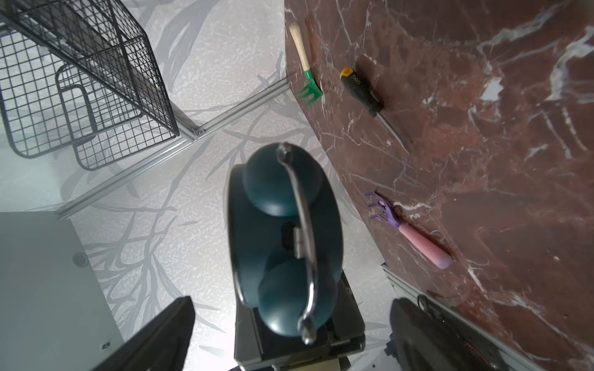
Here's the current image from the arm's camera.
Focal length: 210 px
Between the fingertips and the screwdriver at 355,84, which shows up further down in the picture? The fingertips are further down in the picture.
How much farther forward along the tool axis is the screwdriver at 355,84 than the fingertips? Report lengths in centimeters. 29.2 centimeters.
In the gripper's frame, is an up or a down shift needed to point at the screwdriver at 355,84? It's up in the gripper's frame.
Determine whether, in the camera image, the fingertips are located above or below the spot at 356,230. The fingertips appear below the spot at 356,230 in the camera image.
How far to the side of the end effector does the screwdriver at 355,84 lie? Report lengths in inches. Close to 3.9 inches right.
